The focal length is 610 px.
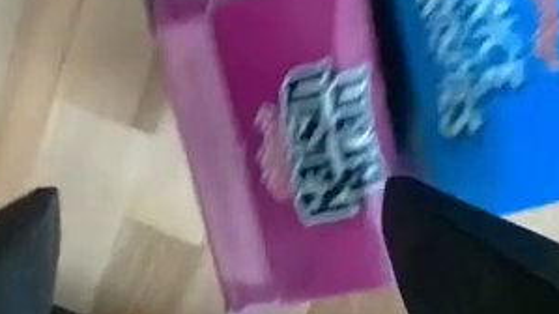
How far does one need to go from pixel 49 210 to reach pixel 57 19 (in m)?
0.15

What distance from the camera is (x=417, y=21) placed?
11.3cm

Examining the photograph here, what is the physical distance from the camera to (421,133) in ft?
0.40

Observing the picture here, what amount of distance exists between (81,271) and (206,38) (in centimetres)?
18.0

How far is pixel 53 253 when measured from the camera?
94mm

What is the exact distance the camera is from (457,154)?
0.12 meters

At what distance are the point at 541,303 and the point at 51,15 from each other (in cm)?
20.3

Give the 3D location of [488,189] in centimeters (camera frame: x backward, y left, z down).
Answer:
(-12.3, -3.8, 0.6)

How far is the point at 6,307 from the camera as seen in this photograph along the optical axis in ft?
0.25

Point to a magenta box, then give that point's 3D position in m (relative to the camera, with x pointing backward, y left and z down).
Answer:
(279,118), at (-0.116, 0.000, -0.007)

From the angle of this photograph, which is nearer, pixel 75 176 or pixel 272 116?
pixel 272 116

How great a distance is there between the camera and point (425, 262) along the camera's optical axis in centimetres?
9.7

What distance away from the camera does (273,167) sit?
0.12 m

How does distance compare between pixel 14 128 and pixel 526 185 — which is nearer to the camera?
pixel 526 185

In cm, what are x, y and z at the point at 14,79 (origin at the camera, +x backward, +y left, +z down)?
(-23.0, 10.8, -3.1)

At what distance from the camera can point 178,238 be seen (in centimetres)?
25.7

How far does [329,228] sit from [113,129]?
0.14 meters

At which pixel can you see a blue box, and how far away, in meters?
[509,6], 0.111 meters
